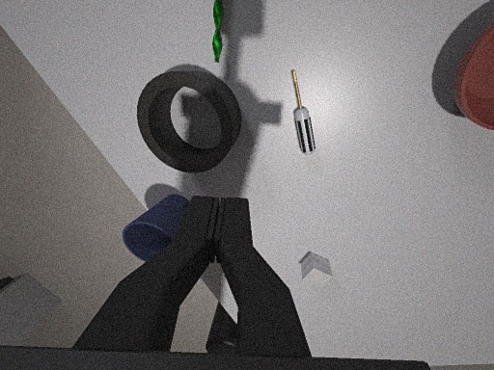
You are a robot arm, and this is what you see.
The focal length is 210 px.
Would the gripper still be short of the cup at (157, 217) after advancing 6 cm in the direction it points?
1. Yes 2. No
1
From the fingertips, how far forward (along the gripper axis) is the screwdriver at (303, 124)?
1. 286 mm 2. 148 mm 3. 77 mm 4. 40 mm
2
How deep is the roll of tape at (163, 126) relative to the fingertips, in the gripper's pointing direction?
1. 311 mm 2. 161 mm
2
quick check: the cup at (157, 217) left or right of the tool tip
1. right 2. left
2
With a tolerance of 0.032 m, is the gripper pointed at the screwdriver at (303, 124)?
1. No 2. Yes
1
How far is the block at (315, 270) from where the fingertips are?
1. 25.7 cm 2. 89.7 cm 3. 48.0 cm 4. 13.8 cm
1
